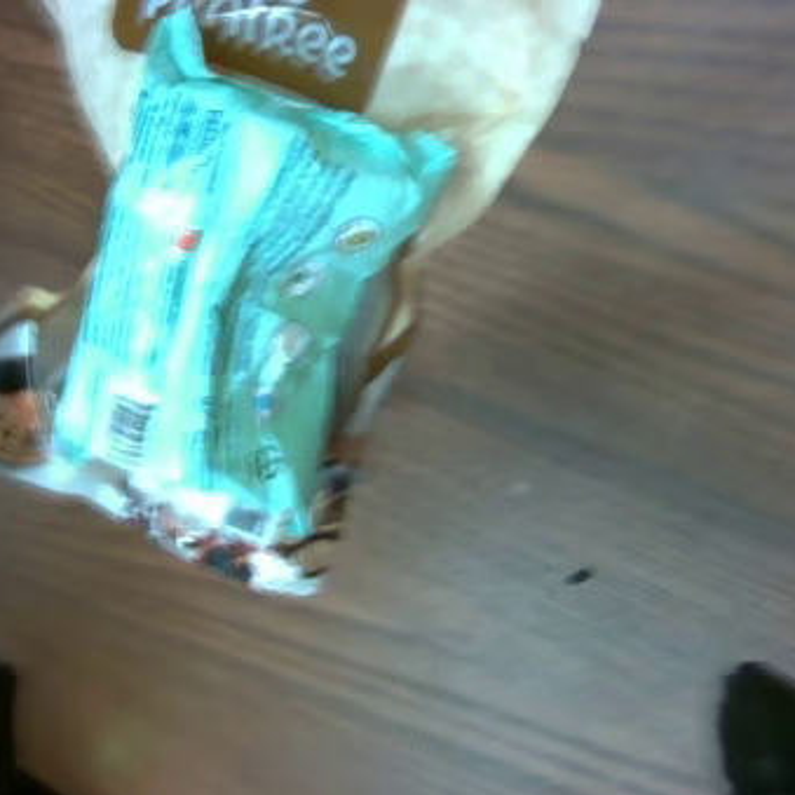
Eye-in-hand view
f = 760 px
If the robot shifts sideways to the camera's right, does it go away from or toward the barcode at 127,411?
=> away from
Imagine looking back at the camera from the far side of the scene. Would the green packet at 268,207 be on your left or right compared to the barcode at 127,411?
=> left
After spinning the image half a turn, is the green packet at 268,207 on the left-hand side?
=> no
